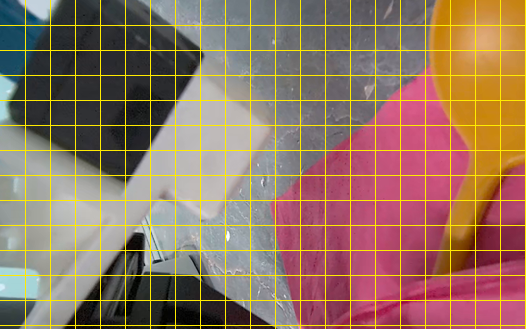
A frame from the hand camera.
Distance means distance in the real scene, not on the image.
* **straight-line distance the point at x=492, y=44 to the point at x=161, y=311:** 11 centimeters
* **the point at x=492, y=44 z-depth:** 8 centimeters
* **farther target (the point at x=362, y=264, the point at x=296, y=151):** The point at x=296, y=151
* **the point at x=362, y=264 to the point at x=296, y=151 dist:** 7 centimeters
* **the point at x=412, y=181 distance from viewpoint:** 11 centimeters
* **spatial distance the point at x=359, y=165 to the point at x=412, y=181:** 3 centimeters
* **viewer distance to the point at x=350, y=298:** 13 centimeters
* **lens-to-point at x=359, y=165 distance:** 13 centimeters
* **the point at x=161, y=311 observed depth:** 12 centimeters
